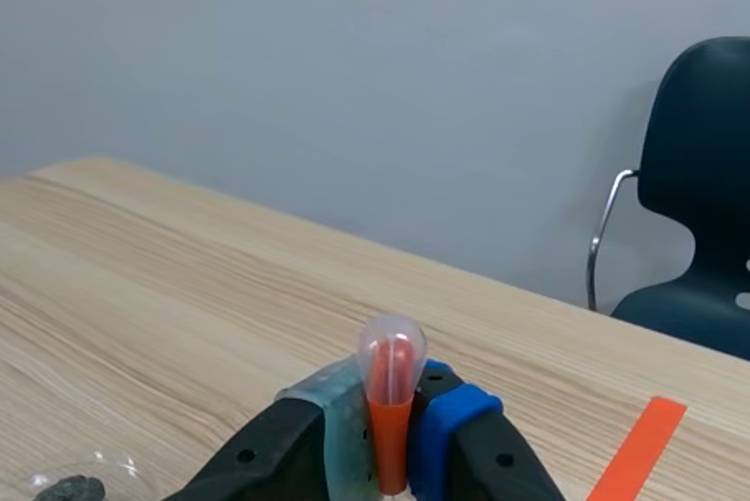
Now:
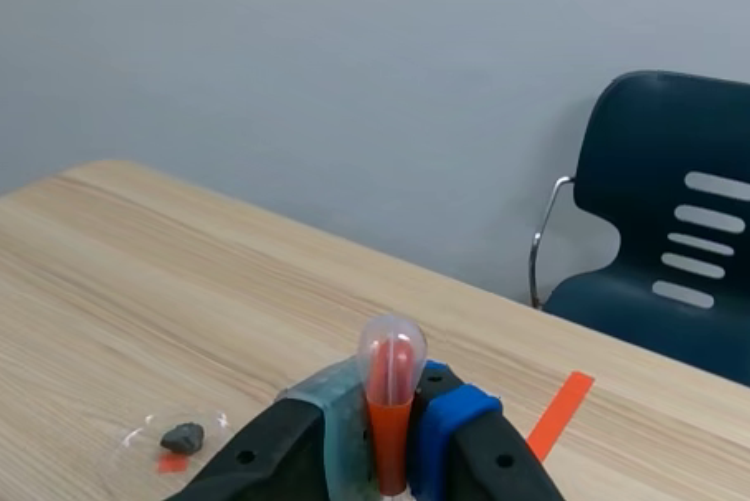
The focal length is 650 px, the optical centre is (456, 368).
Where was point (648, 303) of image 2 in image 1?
[731, 318]
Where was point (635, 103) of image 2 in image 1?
[710, 77]
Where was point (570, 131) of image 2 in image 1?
[632, 119]
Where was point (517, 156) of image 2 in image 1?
[570, 151]
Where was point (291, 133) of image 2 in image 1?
[310, 134]
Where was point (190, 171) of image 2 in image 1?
[202, 182]
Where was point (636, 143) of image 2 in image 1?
[714, 124]
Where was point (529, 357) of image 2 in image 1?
[588, 378]
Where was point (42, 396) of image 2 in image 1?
out of view
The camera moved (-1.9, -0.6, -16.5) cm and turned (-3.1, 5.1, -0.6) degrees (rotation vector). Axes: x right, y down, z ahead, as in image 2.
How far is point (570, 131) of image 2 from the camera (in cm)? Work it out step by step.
In image 1: (632, 119)
Lens distortion: small
With the camera's turn undone = (632, 119) rotated by (3.1, -5.1, 0.6) degrees = (577, 85)
Shift in y = 85 − 131 = -46 px
Pixels from centre = 85 − 368 = -283 px
Depth = (focal length × move down − pixels from centre × move ahead) ÷ shift = (650 × (-0.6) − (-283) × (-16.5)) ÷ (-46) = (-390 − 4669.5) ÷ (-46) = -5059.5 ÷ (-46) = 110.0 cm
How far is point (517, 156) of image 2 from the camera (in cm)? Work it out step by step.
In image 1: (570, 151)
Lens distortion: small
With the camera's turn undone = (570, 151) rotated by (3.1, -5.1, 0.6) degrees = (515, 115)
Shift in y = 115 − 156 = -41 px
Pixels from centre = 115 − 368 = -253 px
Depth = (focal length × move down − pixels from centre × move ahead) ÷ shift = (650 × (-0.6) − (-253) × (-16.5)) ÷ (-41) = (-390 − 4174.5) ÷ (-41) = -4564.5 ÷ (-41) = 111.3 cm
